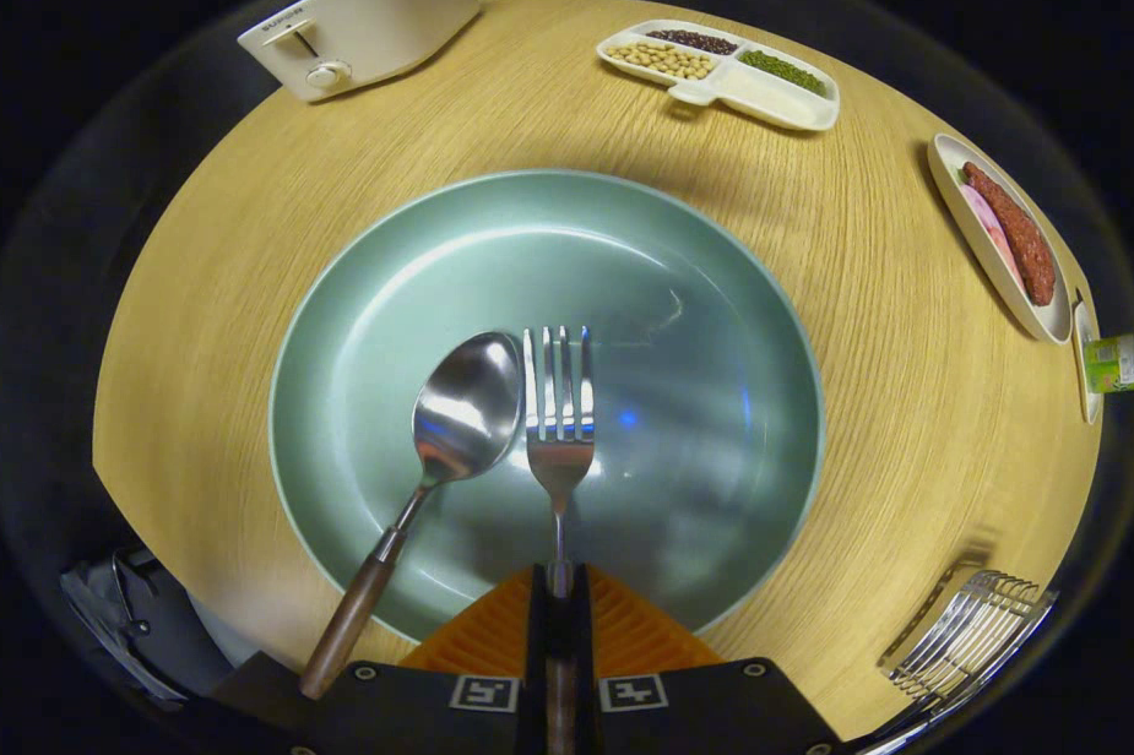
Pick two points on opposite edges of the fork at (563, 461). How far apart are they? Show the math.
True span ≈ 2.4 cm
Edges: (528, 463), (592, 460)
Apparent span = sqrt((592 - 528)^2 + (463 - 460)^2) = 64 px
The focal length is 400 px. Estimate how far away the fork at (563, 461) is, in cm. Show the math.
Depth = focal length * true span / apparent span = 400 * 2.4 / 64 = 15.0 cm
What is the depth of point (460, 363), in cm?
15.2
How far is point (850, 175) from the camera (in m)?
0.151
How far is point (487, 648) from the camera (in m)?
0.085
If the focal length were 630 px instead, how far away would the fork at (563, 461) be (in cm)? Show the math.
Depth = focal length * true span / apparent span = 630 * 2.4 / 64 = 23.6 cm
